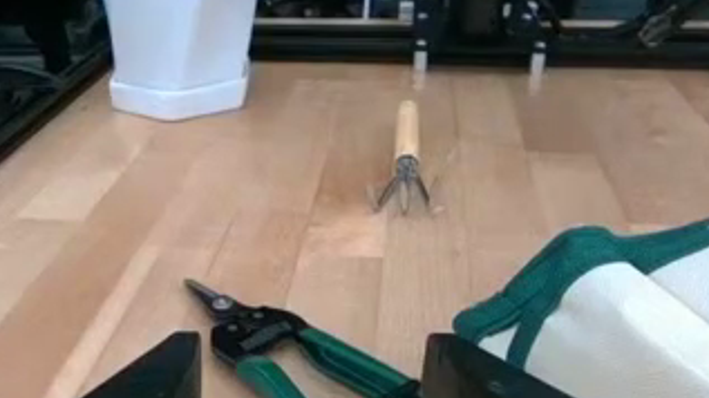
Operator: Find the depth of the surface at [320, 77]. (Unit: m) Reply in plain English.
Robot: The distance from the camera to the surface at [320, 77] comes out to 0.715 m.
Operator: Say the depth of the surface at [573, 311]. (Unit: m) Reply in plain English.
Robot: The camera is separated from the surface at [573, 311] by 0.255 m.
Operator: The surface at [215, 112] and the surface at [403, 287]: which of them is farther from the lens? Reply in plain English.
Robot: Seen from the camera, of the surface at [215, 112] and the surface at [403, 287] the further one is the surface at [215, 112].
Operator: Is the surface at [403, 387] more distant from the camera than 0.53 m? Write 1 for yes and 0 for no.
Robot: 0
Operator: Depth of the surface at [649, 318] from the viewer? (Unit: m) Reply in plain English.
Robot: The estimated depth of the surface at [649, 318] from the camera is 0.243 m.
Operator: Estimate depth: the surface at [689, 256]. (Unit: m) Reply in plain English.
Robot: The distance from the camera to the surface at [689, 256] is 0.276 m.
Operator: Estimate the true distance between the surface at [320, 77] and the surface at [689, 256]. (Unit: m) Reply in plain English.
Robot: The surface at [320, 77] and the surface at [689, 256] are 0.485 m apart.
